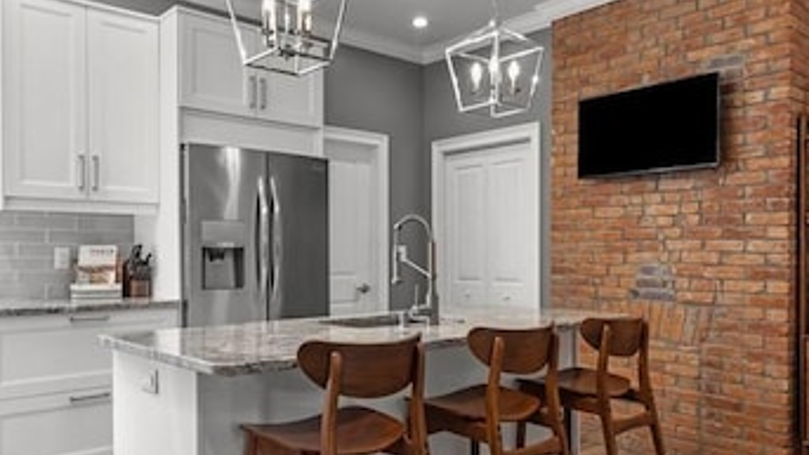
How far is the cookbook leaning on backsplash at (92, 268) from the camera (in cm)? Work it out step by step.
Endpoints: (95, 244), (95, 298)
Physical size ~ 29.7 cm
Size in the image = 298 - 244 = 54 px
Focal length ~ 700 px
Depth = focal length * physical size / size in the image = 700 * 29.7 / 54 = 385.0 cm
